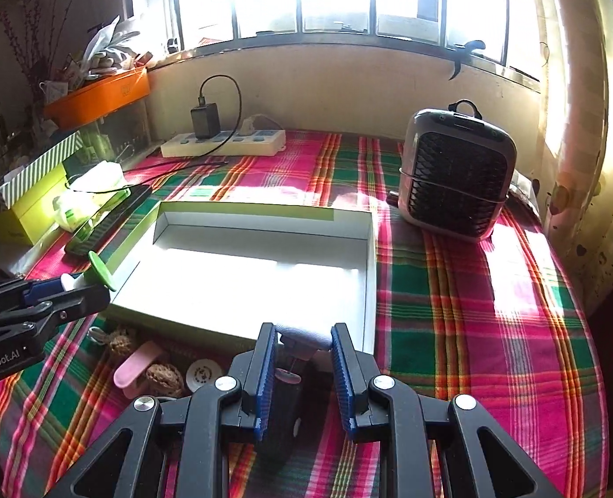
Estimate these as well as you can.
How far is the spool near 98,271 located from the spot at 275,470, in cm?
approximately 16.7 centimetres
Depth reading at the spool near 98,271, in cm?
approximately 13.3 centimetres
Checking: how far is the rounded grey fan near 456,169 from my camera right now, in cm?
approximately 22.5 centimetres
Is the spot at 312,264 farther from the camera than the spot at 366,93, or is it the other way around?
the spot at 366,93
